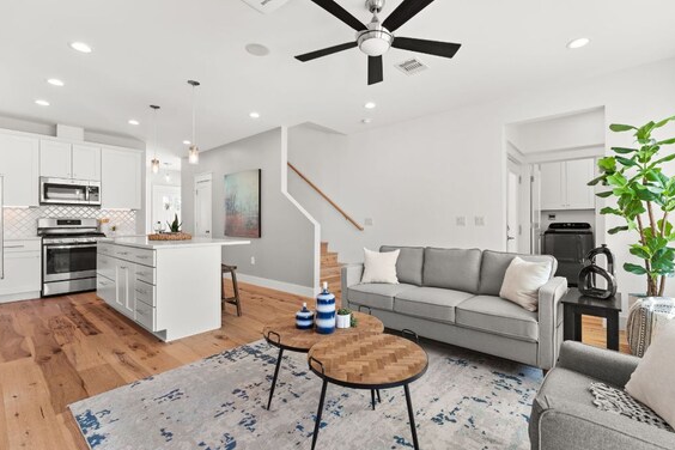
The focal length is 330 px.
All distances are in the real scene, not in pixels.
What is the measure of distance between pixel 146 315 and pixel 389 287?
7.79ft

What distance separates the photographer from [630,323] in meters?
2.54

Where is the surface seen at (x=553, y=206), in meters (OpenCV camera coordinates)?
(3.90, -0.33, 5.89)

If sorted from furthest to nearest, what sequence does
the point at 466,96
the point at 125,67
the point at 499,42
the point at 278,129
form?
the point at 278,129 > the point at 466,96 > the point at 125,67 > the point at 499,42

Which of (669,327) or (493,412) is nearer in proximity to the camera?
(669,327)

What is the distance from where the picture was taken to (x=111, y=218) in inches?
238

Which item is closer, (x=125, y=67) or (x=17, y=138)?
(x=125, y=67)

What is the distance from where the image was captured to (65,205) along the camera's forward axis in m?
5.29

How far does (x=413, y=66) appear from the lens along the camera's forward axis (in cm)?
331

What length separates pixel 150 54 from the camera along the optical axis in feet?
10.3

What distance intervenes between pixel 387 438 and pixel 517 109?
399 cm

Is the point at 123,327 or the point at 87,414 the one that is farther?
the point at 123,327

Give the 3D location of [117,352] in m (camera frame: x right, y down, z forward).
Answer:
(-1.91, 1.11, 2.93)

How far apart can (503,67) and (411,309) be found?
8.55 feet

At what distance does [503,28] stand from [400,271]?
2437 millimetres

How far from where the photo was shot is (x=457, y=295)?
9.98 ft

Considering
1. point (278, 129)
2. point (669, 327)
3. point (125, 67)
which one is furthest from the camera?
point (278, 129)

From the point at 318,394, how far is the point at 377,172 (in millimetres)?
4021

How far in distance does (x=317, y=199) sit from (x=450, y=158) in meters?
2.82

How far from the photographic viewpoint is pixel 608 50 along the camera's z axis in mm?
3009

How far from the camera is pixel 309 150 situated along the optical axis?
677 cm

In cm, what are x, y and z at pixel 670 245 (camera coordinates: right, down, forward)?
(326, 20, 316)

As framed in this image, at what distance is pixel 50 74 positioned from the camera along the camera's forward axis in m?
3.60
